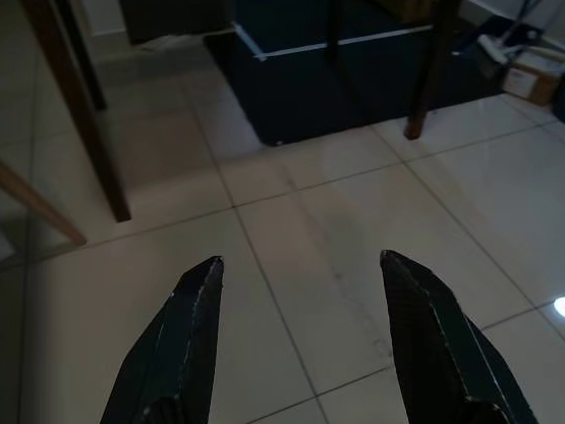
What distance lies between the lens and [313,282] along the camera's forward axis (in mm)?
974

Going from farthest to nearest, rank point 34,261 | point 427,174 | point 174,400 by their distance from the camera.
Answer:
point 427,174
point 34,261
point 174,400

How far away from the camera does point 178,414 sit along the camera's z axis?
2.67 inches

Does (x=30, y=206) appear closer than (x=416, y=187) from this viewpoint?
Yes

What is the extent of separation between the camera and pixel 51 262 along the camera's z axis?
39.33 inches

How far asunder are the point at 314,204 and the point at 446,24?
0.566 metres

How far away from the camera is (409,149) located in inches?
51.28

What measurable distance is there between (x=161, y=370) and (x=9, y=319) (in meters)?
1.035

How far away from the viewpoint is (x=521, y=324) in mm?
921

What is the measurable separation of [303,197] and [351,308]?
353 millimetres

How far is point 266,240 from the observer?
3.459 feet

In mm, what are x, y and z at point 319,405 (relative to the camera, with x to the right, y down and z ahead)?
(70, 372, 801)

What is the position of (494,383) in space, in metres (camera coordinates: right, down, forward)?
(0.034, 0.028, 0.068)

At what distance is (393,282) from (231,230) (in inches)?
38.66

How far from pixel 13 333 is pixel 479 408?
1.044 metres

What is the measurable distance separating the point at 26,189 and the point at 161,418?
917 mm

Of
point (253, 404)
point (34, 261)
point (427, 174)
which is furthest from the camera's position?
point (427, 174)

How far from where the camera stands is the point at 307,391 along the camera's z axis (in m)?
0.816

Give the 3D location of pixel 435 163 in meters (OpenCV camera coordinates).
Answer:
(0.455, -0.144, 1.260)

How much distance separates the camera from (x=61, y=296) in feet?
3.072

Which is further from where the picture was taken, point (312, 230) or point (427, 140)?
point (427, 140)

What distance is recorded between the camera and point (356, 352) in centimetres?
86.9

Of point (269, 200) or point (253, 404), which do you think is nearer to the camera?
point (253, 404)
